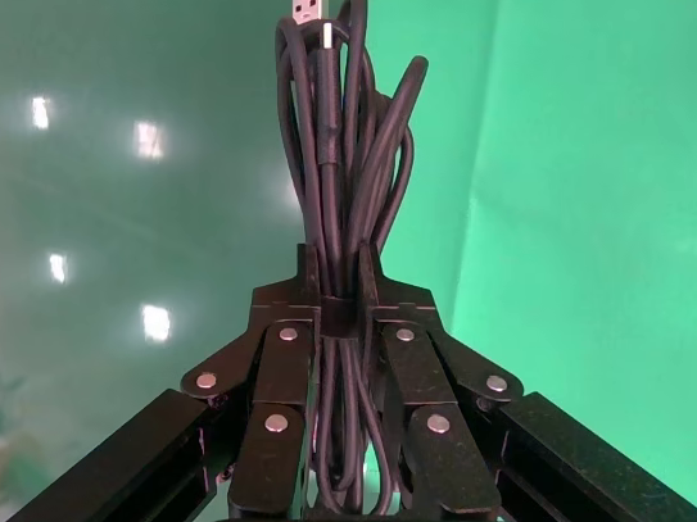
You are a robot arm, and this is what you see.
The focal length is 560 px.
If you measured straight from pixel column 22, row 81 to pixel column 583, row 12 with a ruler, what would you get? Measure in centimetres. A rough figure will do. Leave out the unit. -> 62
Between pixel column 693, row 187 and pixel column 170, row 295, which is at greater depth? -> pixel column 170, row 295
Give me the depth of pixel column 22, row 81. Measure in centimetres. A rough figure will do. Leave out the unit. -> 64
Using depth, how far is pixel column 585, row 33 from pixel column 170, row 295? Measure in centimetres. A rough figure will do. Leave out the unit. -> 46
